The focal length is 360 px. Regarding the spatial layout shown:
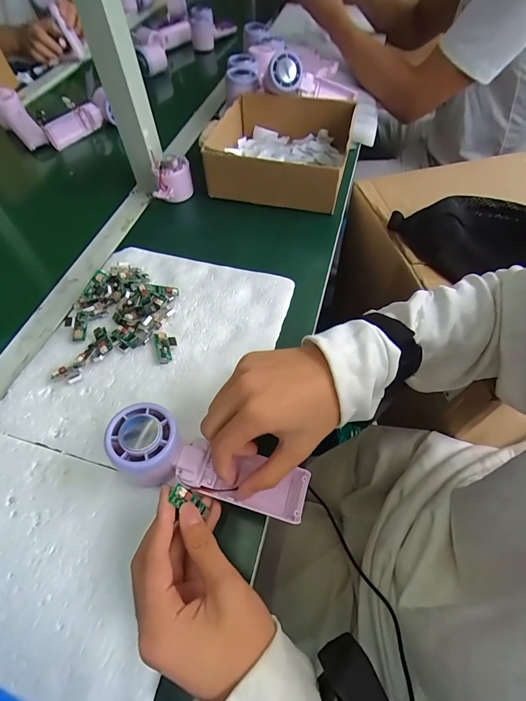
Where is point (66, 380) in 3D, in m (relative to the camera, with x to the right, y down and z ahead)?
(-0.204, 0.031, 0.372)

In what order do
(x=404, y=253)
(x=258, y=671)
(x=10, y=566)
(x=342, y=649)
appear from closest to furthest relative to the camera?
(x=258, y=671)
(x=342, y=649)
(x=10, y=566)
(x=404, y=253)

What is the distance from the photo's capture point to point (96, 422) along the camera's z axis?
0.35 metres

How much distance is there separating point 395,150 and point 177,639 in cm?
116.3

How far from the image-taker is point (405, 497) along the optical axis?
399 millimetres

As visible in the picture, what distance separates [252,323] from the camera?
0.41 m

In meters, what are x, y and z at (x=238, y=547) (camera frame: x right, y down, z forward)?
(-0.024, 0.190, 0.347)

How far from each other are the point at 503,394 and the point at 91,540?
38.9cm

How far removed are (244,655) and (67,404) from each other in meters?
0.27

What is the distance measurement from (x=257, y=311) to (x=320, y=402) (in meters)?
0.19

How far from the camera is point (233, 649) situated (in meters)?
0.21

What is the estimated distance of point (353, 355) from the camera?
0.911 ft

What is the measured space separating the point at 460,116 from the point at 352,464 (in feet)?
2.39

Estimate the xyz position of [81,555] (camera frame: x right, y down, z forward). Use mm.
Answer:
(-145, 163, 286)

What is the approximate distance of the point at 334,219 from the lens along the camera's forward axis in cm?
53.5

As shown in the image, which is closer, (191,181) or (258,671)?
(258,671)

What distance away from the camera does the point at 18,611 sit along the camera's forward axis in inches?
10.46

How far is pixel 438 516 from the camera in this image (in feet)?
1.14

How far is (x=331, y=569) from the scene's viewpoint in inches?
15.71

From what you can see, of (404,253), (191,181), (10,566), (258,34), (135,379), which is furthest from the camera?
(258,34)

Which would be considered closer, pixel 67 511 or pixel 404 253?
pixel 67 511

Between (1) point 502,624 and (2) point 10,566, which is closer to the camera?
(1) point 502,624

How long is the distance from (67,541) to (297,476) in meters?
0.19
